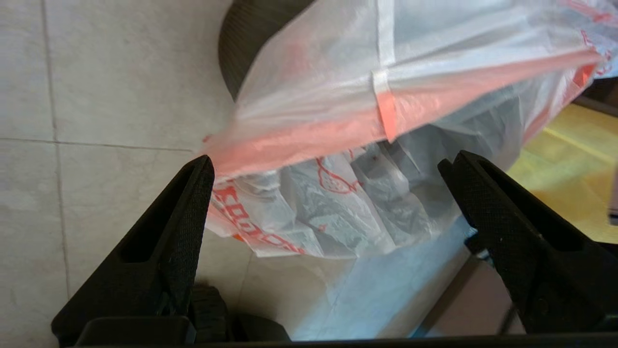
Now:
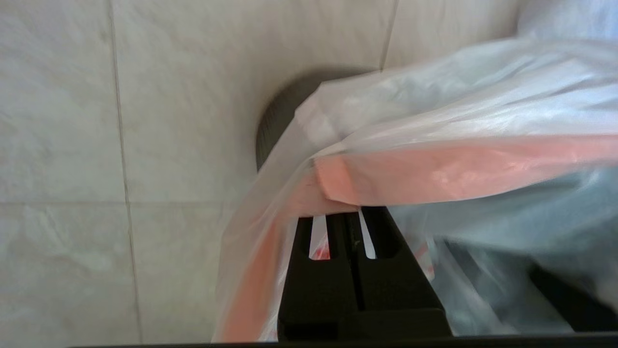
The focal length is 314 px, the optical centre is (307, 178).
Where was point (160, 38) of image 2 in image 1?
out of view
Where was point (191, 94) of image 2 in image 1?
[130, 37]
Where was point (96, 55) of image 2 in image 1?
out of view
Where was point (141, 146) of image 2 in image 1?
[73, 84]
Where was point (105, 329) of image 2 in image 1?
[27, 269]
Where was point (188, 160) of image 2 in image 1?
[124, 102]
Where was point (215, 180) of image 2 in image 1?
[151, 124]
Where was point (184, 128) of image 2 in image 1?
[121, 70]
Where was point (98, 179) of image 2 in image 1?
[20, 114]
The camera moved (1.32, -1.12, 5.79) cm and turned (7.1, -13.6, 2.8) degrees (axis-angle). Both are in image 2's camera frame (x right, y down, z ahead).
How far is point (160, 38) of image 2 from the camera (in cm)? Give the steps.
Same point in image 1: out of view, so can't triangulate
Estimated depth ≈ 32.3 cm
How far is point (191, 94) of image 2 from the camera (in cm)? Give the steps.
Same point in image 1: (130, 37)
Lens distortion: small
Corrected for the turn = (130, 37) rotated by (-7.1, 13.6, -2.8) degrees = (218, 98)
Disparity in x = 218 − 191 = 27 px
Pixels from centre = 218 − 307 = -89 px
Depth = (focal length × move right − pixels from centre × move ahead) / disparity = (314 × 1.32 − (-89) × 5.79) / 27 = (414.48 − (-515.31)) / 27 = 929.79 / 27 = 34.4 cm
